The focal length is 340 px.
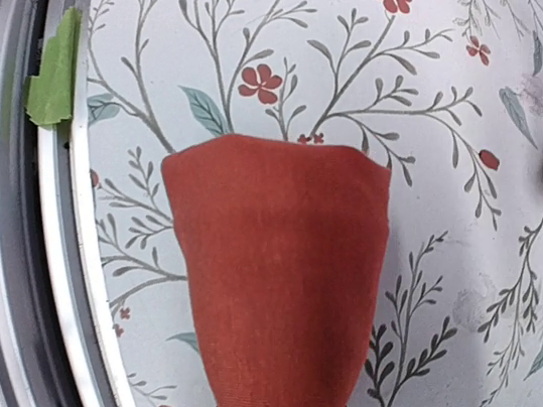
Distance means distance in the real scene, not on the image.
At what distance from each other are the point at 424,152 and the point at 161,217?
0.317 feet

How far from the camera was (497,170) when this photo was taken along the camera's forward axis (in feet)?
0.40

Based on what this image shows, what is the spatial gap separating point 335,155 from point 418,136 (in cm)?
6.8

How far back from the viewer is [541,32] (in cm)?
13.6

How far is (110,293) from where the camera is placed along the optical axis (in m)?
0.10

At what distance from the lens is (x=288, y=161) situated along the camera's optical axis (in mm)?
67

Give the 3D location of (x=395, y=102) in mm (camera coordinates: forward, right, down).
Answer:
(121, 47, -39)

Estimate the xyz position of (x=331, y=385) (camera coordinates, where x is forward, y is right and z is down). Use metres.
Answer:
(0.061, 0.012, 0.036)

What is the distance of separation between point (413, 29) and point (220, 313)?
0.446ft

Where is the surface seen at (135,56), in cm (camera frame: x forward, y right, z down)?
(11.7, -5.2, -5.6)

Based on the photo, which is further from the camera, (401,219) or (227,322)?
(401,219)

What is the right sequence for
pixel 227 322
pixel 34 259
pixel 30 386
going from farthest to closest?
pixel 34 259 → pixel 30 386 → pixel 227 322

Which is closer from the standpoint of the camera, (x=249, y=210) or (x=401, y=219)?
(x=249, y=210)

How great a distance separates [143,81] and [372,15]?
0.10 m

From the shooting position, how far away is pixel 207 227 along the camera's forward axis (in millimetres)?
65

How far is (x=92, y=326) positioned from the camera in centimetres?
12.4

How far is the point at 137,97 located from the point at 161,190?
3.7 cm

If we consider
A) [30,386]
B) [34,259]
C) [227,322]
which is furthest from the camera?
[34,259]

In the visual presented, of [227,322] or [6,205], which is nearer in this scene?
[227,322]

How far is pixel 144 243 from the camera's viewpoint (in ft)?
0.35

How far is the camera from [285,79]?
4.69 inches

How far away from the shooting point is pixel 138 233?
0.11 meters

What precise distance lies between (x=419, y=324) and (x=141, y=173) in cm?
11.1
